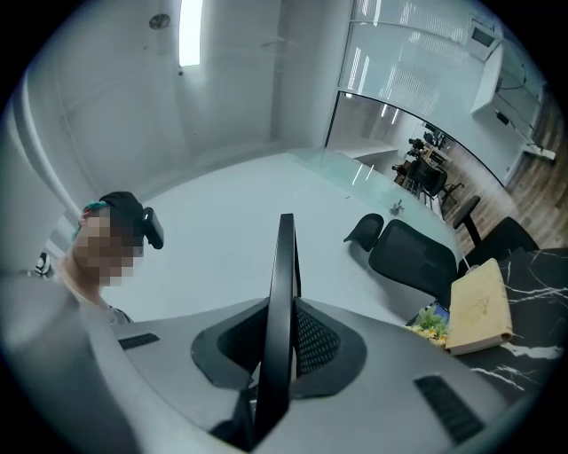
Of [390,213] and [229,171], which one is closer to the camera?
[390,213]

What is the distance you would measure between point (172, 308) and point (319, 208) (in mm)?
1119

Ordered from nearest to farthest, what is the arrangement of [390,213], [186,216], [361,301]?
[361,301]
[186,216]
[390,213]

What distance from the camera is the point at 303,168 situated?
4.687 ft

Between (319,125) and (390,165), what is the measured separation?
522.9 cm

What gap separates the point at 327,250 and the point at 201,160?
2.11m

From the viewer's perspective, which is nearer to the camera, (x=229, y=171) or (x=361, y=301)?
(x=361, y=301)

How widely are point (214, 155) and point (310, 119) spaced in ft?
5.30

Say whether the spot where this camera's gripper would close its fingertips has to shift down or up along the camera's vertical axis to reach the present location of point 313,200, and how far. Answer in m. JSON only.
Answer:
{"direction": "up", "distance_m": 0.298}

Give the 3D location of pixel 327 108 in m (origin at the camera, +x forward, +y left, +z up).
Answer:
(1.494, -0.603, 1.760)

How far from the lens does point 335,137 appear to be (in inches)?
105.67

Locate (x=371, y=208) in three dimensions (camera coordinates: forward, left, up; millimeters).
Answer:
(1099, -789, 201)

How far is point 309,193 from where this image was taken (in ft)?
3.71

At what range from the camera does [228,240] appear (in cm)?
76.2

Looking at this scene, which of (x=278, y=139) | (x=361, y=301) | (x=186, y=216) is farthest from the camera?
(x=278, y=139)

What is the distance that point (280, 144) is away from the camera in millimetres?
2431

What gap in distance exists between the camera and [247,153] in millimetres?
2082

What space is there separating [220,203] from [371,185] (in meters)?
1.56

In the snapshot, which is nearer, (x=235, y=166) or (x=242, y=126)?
(x=235, y=166)

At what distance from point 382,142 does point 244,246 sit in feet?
21.38

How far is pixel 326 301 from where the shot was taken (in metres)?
0.60

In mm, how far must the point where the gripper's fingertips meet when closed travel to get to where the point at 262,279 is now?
578

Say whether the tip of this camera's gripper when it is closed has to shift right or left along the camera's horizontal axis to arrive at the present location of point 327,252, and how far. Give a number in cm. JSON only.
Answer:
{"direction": "right", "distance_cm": 26.4}

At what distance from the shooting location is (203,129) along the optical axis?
1468 mm

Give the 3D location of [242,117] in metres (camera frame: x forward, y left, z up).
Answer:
(1.698, 0.666, 1.788)

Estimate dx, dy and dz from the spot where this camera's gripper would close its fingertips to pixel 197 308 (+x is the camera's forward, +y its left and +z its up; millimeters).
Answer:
(404, 400, -308)

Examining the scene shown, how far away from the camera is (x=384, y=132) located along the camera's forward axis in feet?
13.26
